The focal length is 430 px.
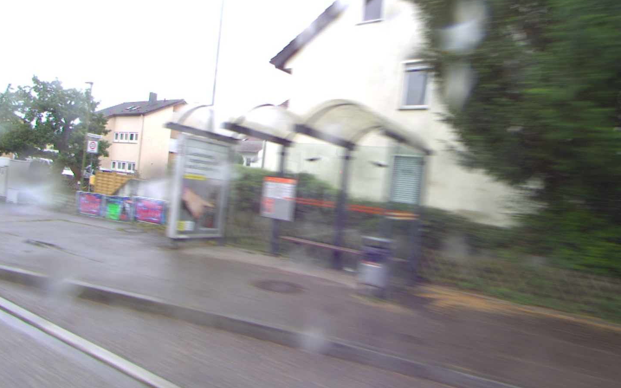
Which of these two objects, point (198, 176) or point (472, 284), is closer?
point (472, 284)

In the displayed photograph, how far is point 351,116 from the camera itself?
693cm

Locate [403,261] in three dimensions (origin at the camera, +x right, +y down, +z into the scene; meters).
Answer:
(1.66, 1.17, 7.56)

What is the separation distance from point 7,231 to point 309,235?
6.38 metres

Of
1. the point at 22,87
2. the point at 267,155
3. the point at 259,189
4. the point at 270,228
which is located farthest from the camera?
the point at 22,87

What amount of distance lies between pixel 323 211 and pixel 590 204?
15.4 ft

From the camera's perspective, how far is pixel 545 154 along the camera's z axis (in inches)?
226

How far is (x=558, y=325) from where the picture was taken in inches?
220

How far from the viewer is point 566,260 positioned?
6.49m

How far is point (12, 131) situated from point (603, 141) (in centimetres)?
3360

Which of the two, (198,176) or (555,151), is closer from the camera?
(555,151)

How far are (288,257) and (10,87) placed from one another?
36.0 metres

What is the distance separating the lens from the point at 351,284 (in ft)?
22.5

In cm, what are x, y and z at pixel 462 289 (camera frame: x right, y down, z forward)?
(253, 154, 699)

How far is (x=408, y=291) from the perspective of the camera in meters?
6.81

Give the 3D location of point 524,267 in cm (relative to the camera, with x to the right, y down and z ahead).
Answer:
(346, 115, 680)

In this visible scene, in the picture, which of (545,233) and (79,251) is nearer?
(545,233)

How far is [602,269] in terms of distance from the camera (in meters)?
6.05

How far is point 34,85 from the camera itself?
32093 mm

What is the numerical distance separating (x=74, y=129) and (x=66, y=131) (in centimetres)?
73

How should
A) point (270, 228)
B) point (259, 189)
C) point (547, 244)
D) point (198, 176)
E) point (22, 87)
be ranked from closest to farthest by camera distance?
point (547, 244)
point (198, 176)
point (270, 228)
point (259, 189)
point (22, 87)

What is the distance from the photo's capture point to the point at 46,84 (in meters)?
32.0

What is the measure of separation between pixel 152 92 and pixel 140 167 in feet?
26.5
